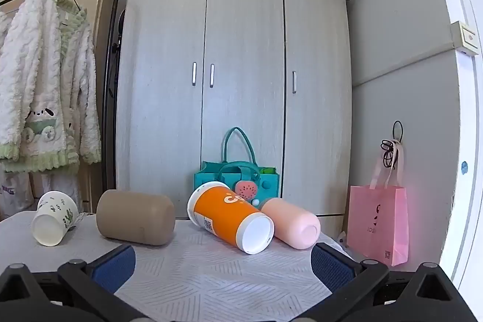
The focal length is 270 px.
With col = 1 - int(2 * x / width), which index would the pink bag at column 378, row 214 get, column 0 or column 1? column 0
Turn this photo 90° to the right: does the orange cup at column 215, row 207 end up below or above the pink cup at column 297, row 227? above
